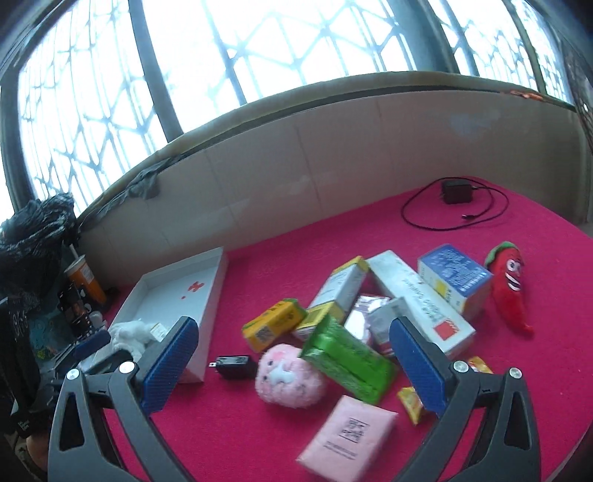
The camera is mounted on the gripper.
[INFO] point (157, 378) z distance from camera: 6.4 cm
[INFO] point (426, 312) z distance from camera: 19.9 cm
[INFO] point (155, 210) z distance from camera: 48.8 cm
